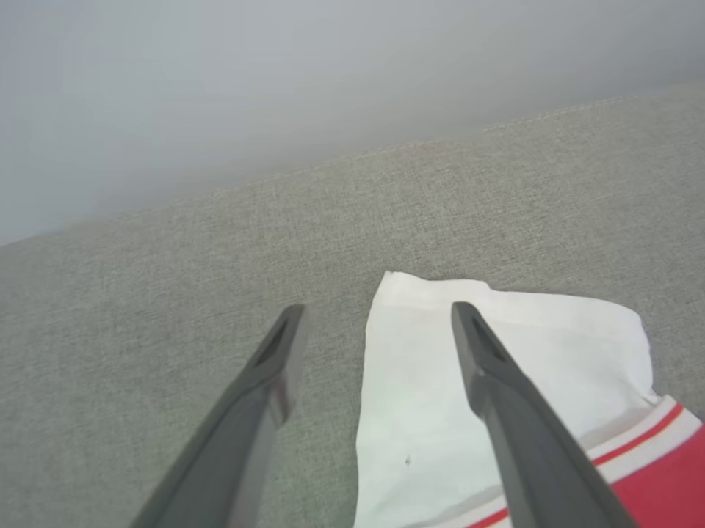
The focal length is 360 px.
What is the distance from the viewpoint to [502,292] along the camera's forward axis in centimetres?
18.0

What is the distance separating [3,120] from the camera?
314 mm

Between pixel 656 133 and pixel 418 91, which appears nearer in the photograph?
pixel 656 133

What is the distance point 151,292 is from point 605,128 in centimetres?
29.0

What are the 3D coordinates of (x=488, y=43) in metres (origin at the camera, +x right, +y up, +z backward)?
(0.139, 0.226, -0.359)

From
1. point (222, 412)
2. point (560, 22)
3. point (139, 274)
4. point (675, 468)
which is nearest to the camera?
point (222, 412)

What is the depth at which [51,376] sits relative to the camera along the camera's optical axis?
18.8 centimetres

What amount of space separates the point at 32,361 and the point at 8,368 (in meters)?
0.014

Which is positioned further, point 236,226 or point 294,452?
point 236,226

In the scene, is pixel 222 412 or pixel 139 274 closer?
pixel 222 412

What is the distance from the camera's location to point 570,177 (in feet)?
0.669

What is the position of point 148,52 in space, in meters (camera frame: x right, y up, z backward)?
(-0.160, 0.167, -0.298)

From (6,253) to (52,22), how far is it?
6.62 inches

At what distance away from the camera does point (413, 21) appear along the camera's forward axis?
32.1 centimetres

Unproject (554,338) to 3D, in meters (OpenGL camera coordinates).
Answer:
(0.102, -0.038, -0.169)

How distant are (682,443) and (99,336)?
29.5cm

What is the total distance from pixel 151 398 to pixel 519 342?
0.183 metres

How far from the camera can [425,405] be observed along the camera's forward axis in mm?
161

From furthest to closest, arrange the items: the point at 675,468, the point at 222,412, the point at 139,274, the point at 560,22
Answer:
the point at 560,22, the point at 139,274, the point at 675,468, the point at 222,412

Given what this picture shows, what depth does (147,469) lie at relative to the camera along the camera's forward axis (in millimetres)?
168

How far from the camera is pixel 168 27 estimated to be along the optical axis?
28.4cm

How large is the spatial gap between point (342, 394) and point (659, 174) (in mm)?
229

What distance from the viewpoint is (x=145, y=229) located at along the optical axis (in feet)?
0.702
